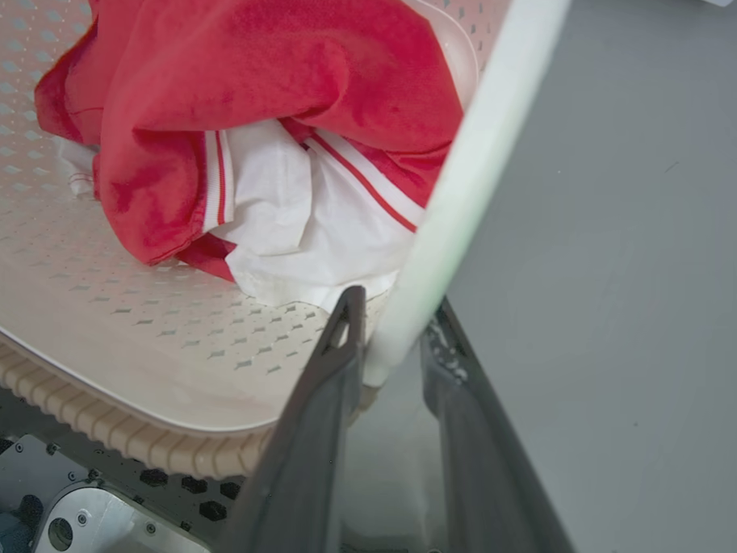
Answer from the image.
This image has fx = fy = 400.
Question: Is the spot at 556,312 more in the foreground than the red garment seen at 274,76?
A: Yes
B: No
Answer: B: No

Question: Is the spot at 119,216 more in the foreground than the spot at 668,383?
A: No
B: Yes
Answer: B: Yes

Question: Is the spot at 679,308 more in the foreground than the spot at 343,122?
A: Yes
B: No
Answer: B: No

